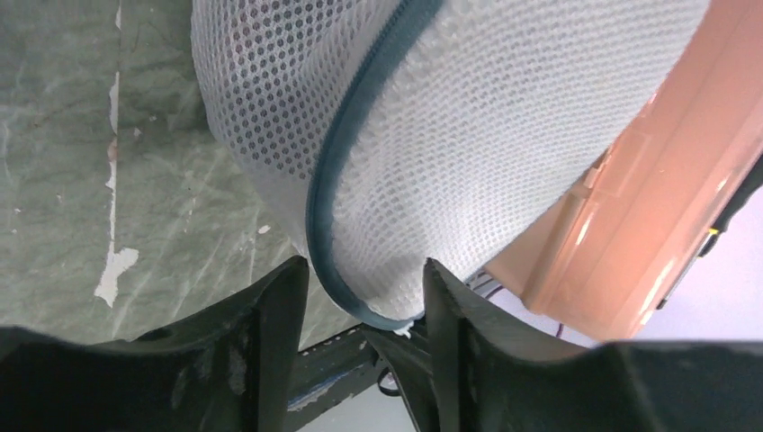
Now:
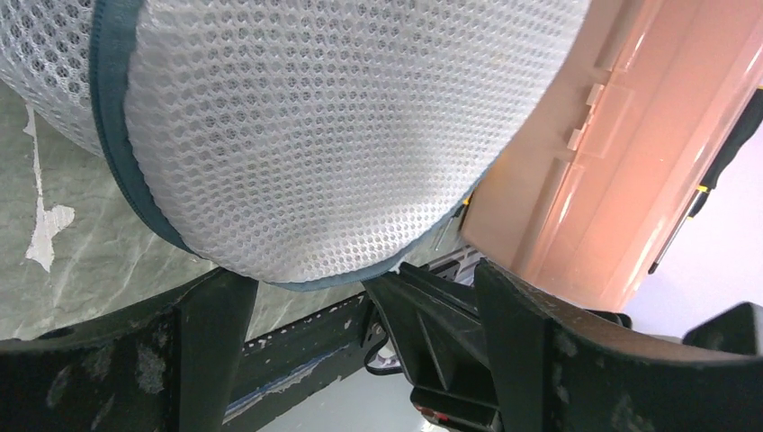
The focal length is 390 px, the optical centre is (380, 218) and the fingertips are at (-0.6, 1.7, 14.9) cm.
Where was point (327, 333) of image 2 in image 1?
[343, 354]
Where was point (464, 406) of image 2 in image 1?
out of view
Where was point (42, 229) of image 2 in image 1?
[110, 269]
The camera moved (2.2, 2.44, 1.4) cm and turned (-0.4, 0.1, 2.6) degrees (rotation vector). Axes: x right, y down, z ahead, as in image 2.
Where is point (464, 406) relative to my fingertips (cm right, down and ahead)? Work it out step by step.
In image 1: out of view, so can't triangulate
Depth: about 19.3 cm
Right of the camera = (x - centre x) * depth / focal length = (464 - 380) * 19.3 / 390 = 4.2 cm
Down from the camera = (y - centre y) * depth / focal length = (406 - 218) * 19.3 / 390 = 9.3 cm
From the fingertips = (right, down, depth) - fingertips = (4.2, 9.3, 19.3) - (-0.6, 1.7, 14.9) = (4.8, 7.6, 4.4) cm
Between the fingers? no
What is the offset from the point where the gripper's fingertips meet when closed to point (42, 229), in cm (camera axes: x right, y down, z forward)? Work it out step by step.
In image 1: (110, 269)
Lens distortion: small
Without the rotation = (110, 269) rotated by (0.4, -0.1, -2.6) degrees = (112, 279)
Shift in x = 112 - 42 = 70 px
Pixels from centre = 112 - 380 = -268 px
Depth = (focal length * move right - pixels from centre * move ahead) / shift = (390 * 2.2 - (-268) * 1.4) / 70 = (858 - (-375.2)) / 70 = 1233.2 / 70 = 17.6 cm
Right of the camera: about -15.5 cm
Down from the camera: about 0.5 cm
From the fingertips = (right, down, depth) - fingertips = (-15.5, 0.5, 17.6) - (-0.6, 1.7, 14.9) = (-14.9, -1.2, 2.7) cm
Between the fingers? no
